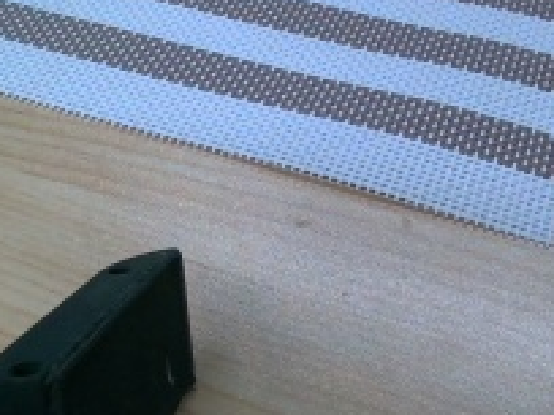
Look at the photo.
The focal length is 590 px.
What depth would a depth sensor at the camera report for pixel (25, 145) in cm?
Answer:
13.6 cm
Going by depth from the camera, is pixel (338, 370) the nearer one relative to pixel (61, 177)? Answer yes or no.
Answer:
yes
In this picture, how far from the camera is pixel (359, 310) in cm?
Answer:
10.4 cm
